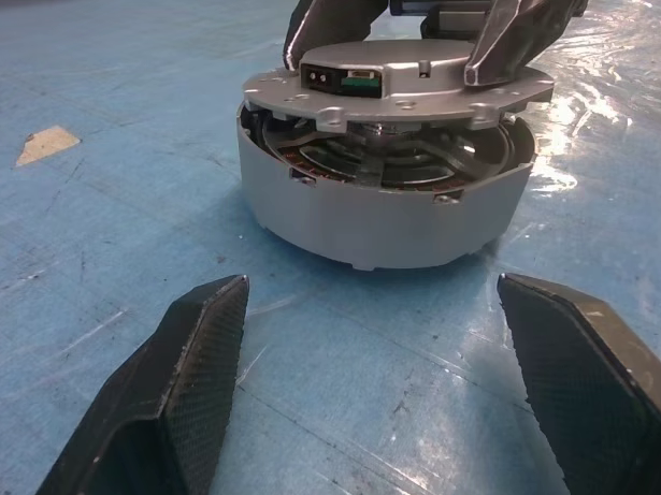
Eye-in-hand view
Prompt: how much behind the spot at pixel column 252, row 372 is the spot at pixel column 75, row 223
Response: roughly 4.0 centimeters

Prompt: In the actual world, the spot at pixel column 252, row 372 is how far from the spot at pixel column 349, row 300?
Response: roughly 3.5 centimeters

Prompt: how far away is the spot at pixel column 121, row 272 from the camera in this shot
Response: roughly 12.9 centimeters

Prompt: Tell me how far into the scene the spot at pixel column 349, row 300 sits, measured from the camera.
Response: roughly 12.5 centimeters

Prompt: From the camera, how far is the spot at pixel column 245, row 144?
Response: roughly 12.2 centimeters

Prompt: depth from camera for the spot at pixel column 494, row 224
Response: roughly 11.9 centimeters

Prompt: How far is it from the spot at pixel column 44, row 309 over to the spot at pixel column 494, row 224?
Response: roughly 13.0 centimeters

